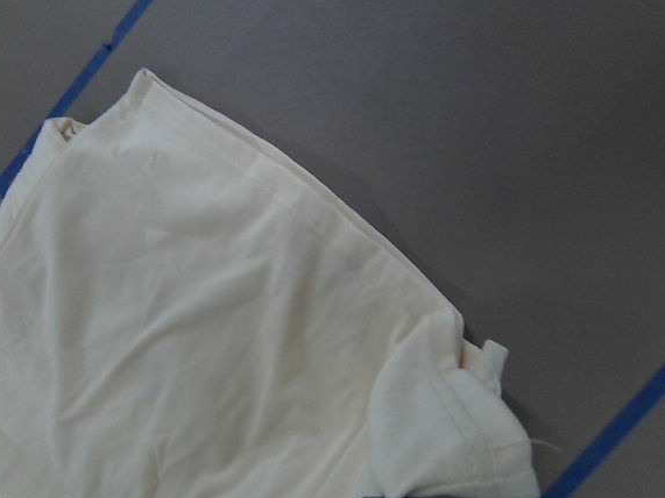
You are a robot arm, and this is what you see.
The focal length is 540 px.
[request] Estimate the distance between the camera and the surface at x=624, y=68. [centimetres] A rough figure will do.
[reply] Close to 30 centimeters.
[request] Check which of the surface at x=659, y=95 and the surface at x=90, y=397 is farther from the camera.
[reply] Looks like the surface at x=90, y=397.
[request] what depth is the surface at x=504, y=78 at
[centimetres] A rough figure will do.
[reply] The surface at x=504, y=78 sits about 32 centimeters away.
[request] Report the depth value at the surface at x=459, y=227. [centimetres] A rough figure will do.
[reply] 32 centimeters, roughly.
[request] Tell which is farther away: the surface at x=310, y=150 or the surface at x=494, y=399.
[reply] My answer is the surface at x=310, y=150.
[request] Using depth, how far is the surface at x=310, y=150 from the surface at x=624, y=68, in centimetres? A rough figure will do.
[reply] ~19 centimeters
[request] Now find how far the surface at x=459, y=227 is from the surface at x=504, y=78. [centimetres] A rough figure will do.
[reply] Roughly 9 centimeters.
